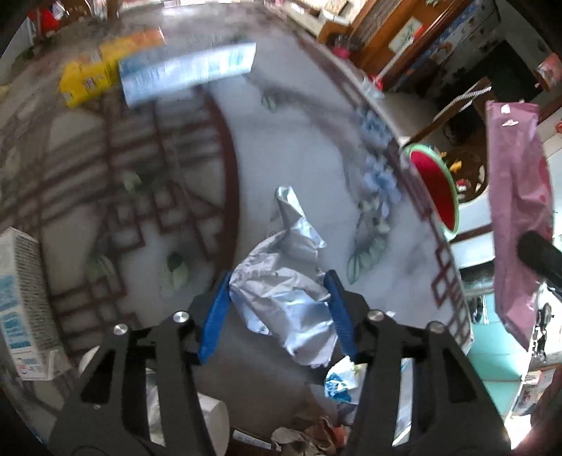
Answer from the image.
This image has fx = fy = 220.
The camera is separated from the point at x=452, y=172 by 49.9 cm.
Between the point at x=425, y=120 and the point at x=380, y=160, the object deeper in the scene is the point at x=425, y=120.
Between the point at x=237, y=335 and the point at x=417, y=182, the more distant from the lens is the point at x=417, y=182.
